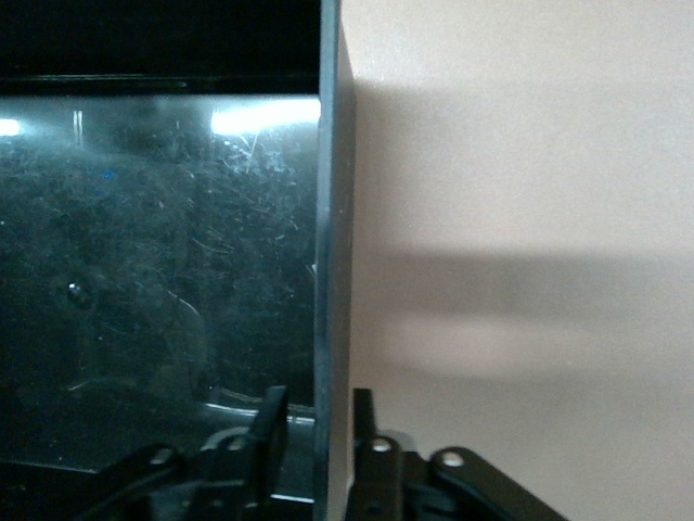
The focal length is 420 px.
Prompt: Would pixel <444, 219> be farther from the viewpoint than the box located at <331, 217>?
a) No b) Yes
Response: b

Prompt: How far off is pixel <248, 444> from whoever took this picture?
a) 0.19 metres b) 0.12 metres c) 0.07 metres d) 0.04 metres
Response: b

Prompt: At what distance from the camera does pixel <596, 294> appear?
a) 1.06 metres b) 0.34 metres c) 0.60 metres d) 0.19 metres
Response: d

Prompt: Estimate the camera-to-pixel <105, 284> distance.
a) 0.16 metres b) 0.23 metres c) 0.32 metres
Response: b

